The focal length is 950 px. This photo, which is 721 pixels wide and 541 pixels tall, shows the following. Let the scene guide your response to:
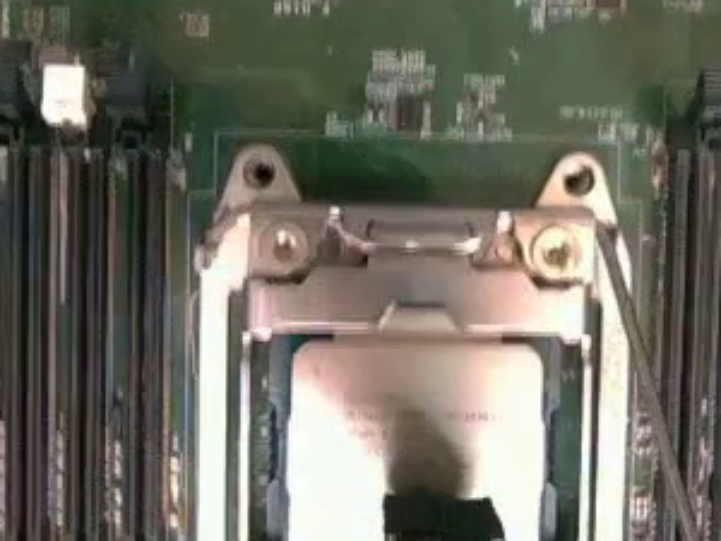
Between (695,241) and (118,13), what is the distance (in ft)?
0.363

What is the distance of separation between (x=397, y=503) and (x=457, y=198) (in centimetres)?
5.3

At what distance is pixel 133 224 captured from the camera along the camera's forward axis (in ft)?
0.554

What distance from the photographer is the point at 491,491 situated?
169 millimetres

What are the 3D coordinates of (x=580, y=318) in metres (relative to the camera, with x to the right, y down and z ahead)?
(0.039, 0.008, 0.167)

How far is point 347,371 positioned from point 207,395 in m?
0.026

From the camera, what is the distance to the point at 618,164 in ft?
0.557

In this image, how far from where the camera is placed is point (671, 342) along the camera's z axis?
0.172 meters

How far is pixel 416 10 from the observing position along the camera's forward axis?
0.166 meters

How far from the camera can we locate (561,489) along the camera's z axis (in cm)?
17.5

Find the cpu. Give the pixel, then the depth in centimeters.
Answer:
[412,450], 16.8 centimeters

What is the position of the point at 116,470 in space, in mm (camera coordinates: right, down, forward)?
(-44, 35, 176)

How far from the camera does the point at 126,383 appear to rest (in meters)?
0.173

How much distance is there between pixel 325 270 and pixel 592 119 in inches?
2.16

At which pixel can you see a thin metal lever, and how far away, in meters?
[657, 419], 0.174 meters

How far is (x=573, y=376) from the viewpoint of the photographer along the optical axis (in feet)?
0.563
